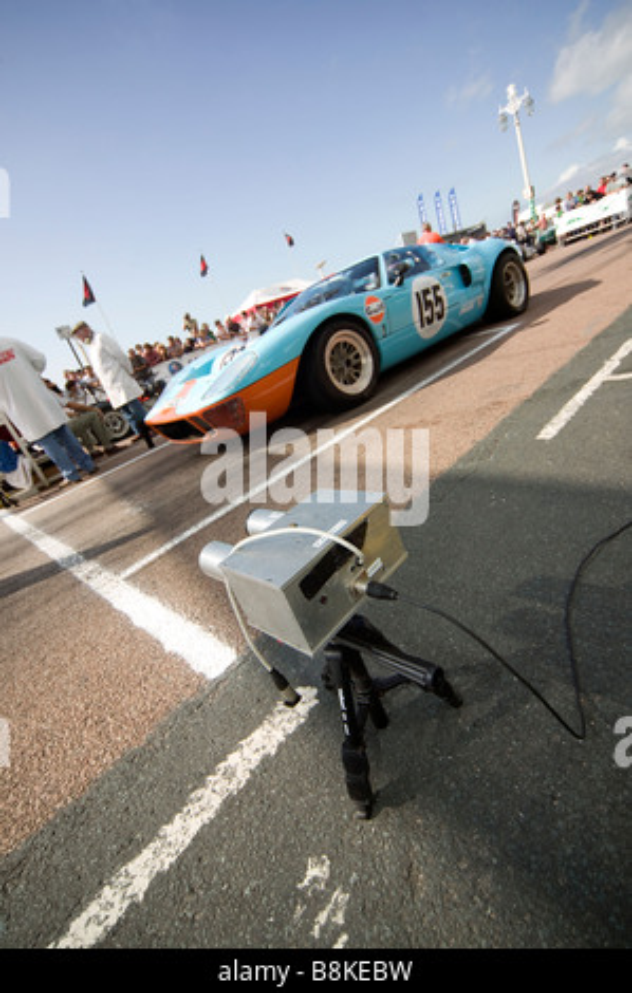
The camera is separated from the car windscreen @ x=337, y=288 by 488 centimetres.
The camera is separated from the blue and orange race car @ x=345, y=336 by 431 centimetres.
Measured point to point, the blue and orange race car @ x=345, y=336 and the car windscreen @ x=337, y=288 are 84 centimetres apart.
